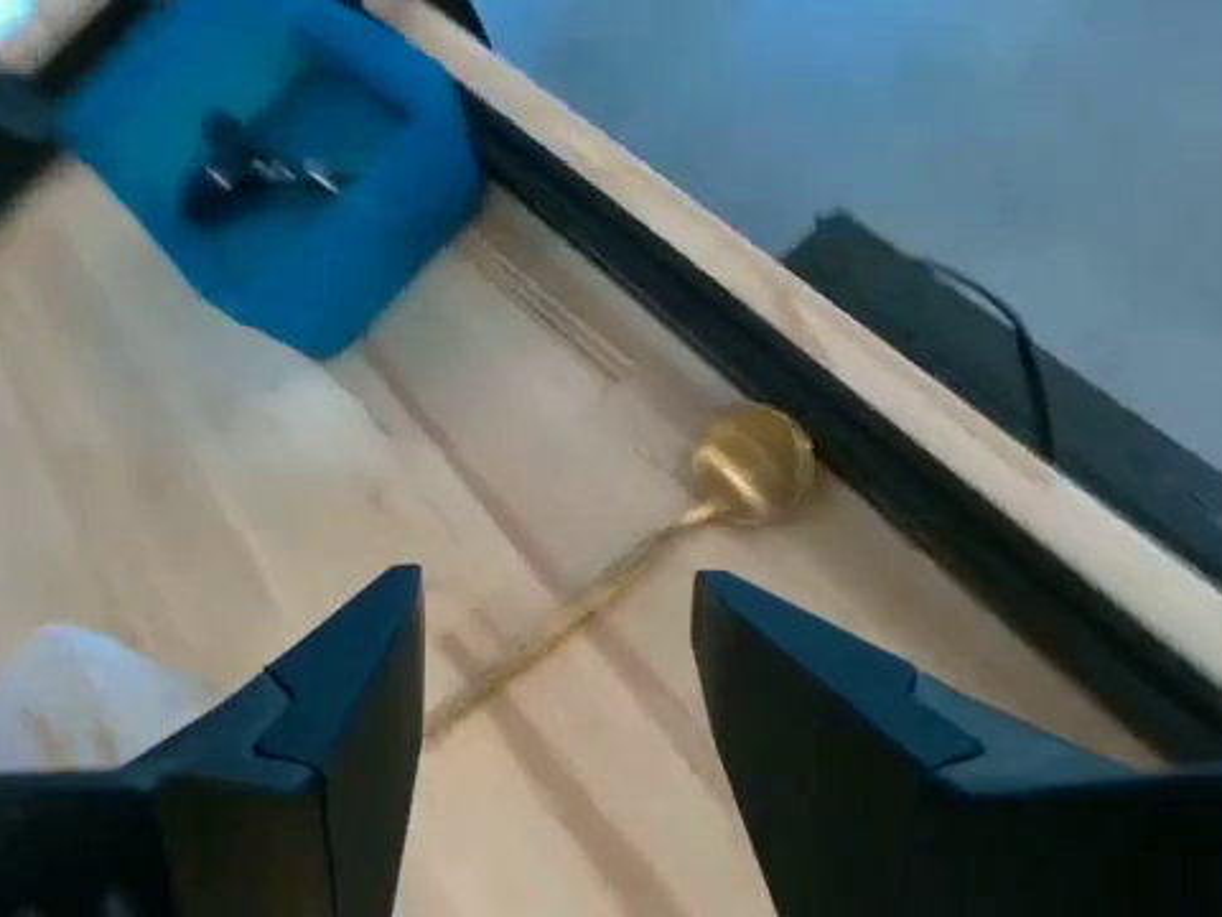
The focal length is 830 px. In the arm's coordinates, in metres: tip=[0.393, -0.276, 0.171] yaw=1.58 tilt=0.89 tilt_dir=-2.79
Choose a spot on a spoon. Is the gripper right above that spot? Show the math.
Spoon: at (754, 449)
Where the gripper would land: (750, 749)
Offset right in the image ~ 0.016 m
Offset up in the image ~ 0.089 m
Image right, in the arm's axes = (cos(yaw), sin(yaw)) = (cos(1.58), sin(1.58)) = (-0.009, 1.000)
Image up, in the arm's axes = (-sin(yaw), cos(yaw)) = (-1.000, -0.009)
Move = offset right * image right + offset up * image up = 0.016 * (-0.009, 1.000) + 0.089 * (-1.000, -0.009) = (-0.089, 0.015) m
Goal = tip + move = (0.393, -0.276) + (-0.089, 0.015) = (0.304, -0.261) m
Distance to move = sqrt((-0.089)**2 + 0.015**2) = 0.090 m
Lined up (within 0.02 m)? 0.090 >= 0.02, so no
